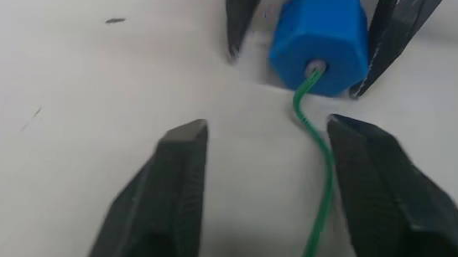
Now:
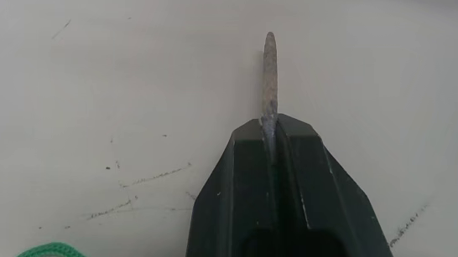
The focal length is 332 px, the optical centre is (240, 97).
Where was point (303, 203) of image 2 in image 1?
on the gripper
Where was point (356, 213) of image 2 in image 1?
on the gripper
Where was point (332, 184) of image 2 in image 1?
on the gripper
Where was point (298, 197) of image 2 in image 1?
on the gripper
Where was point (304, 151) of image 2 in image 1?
on the gripper
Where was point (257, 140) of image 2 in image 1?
on the gripper
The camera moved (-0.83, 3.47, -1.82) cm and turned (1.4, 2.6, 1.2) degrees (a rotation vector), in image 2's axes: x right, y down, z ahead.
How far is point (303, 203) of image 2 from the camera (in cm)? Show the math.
Match in image 1: it moves with the camera, so can't triangulate
Depth ≈ 6.0 cm
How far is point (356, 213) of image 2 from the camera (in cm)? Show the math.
Match in image 1: it moves with the camera, so can't triangulate
Depth ≈ 6.1 cm
